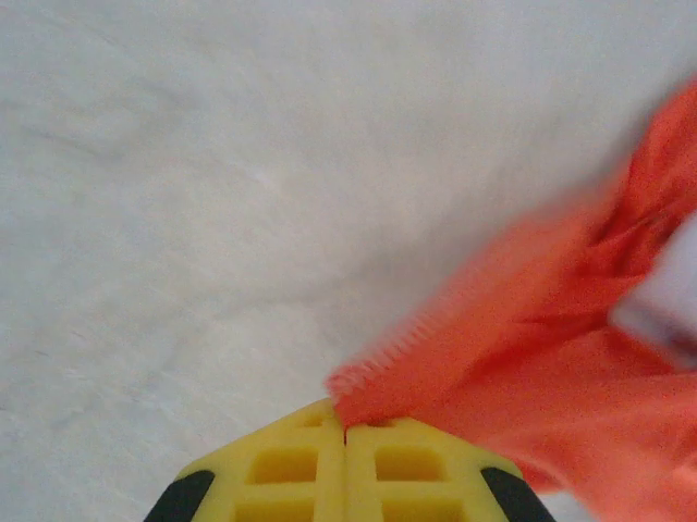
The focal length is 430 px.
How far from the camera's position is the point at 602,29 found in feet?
0.693

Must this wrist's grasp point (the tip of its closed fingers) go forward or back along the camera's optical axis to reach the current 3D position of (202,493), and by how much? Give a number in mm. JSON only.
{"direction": "back", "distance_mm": 35}

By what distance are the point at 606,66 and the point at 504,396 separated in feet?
0.564

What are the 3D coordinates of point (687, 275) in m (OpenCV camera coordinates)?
(0.148, 0.006, 0.181)

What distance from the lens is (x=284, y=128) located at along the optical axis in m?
0.225

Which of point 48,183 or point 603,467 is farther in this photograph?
point 48,183

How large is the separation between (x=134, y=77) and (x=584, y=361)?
27.6cm

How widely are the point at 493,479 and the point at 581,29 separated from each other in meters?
0.233

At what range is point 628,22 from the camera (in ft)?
0.690

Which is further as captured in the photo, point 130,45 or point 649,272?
point 130,45

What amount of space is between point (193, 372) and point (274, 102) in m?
0.152

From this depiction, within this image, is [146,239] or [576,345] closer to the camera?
[576,345]

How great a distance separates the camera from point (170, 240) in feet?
0.760

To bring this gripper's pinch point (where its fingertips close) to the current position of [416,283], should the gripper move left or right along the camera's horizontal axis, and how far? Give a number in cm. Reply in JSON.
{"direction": "right", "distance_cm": 3.8}

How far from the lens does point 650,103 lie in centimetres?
21.1

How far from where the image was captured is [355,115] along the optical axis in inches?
8.74

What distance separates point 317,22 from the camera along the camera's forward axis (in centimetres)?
22.2

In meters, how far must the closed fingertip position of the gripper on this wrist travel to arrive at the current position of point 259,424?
0.155

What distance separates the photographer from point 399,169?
0.725 feet

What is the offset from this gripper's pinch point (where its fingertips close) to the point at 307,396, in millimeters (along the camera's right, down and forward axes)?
(-19, 36, 136)

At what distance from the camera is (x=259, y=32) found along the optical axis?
224 millimetres

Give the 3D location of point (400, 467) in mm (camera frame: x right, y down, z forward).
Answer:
(10, 35, 73)

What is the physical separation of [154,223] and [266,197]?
64 mm

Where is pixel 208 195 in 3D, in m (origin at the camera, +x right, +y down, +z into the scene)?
(-0.072, -0.036, 0.229)

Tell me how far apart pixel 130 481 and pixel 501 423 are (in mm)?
204
